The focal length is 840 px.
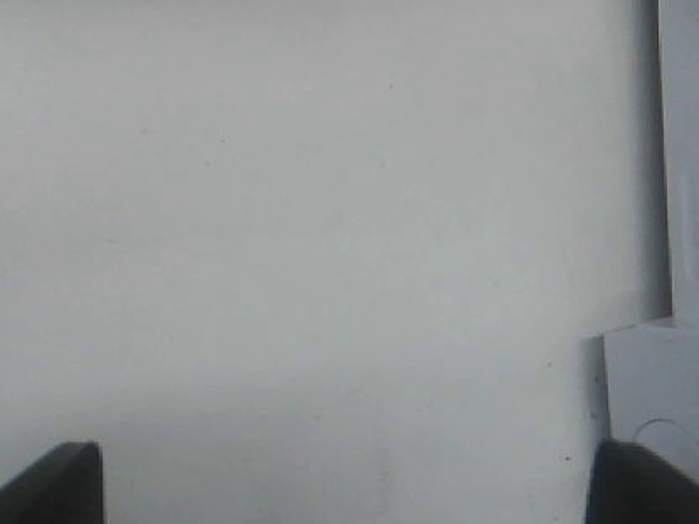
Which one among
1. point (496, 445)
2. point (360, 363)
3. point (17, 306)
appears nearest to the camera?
point (17, 306)

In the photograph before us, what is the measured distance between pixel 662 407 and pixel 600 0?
16.0 centimetres

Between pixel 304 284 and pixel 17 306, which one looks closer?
pixel 17 306

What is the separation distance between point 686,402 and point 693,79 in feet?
0.387

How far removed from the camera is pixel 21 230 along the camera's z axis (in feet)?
0.812

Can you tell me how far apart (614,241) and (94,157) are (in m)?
0.204

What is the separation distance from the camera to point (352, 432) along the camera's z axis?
0.293 m

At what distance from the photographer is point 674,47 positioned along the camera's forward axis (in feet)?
1.038

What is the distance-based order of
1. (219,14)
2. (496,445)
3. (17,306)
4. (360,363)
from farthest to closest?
1. (496,445)
2. (360,363)
3. (219,14)
4. (17,306)

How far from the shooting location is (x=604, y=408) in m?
0.339

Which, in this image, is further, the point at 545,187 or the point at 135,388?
the point at 545,187

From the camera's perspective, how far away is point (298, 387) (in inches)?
11.18

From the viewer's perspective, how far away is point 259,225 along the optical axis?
278mm

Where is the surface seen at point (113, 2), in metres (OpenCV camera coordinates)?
(-0.072, -0.079, 0.258)

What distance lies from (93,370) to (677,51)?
237 mm

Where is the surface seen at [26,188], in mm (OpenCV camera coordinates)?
(-95, -21, 248)

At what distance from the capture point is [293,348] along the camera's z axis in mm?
283

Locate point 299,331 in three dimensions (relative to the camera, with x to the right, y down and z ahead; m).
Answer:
(-0.017, 0.024, 0.284)

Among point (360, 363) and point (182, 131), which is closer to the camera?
point (182, 131)

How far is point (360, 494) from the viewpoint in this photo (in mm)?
294

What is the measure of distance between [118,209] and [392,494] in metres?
0.138

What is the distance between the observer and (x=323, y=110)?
0.287 metres

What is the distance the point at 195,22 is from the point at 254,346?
10.6cm
